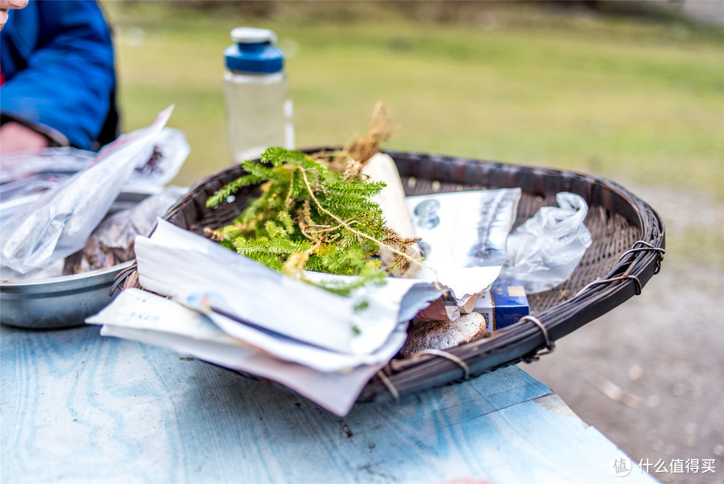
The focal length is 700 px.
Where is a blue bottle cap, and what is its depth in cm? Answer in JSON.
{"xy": [254, 52], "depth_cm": 83.4}
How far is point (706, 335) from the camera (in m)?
1.15
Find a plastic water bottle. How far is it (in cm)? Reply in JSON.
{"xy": [255, 93], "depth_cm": 96.4}
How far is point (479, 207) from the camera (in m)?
0.70
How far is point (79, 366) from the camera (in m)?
0.60
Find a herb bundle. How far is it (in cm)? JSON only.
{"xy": [312, 219], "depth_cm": 65.1}
